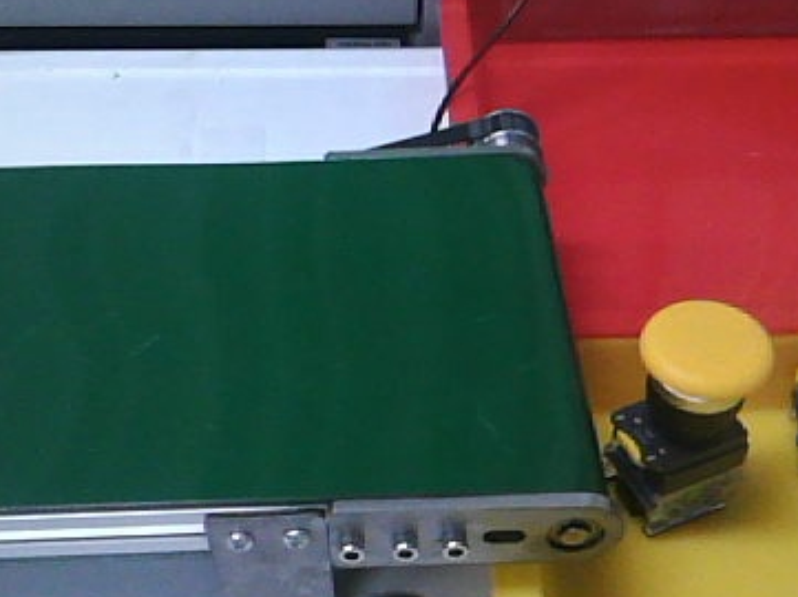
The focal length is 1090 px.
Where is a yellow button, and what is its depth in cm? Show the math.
Pixel: (704, 346)
Opposite edges: (642, 351), (772, 351)
Size in the image = 772 - 642 = 130 px
Real size ≈ 3.7 cm
Distance from the camera = focal length * real size / size in the image = 1090 * 3.7 / 130 = 31.0 cm
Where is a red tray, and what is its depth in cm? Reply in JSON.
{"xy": [765, 127], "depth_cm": 51.1}
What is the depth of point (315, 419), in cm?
31.2
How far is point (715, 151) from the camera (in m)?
0.501
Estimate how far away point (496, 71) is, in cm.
54.4
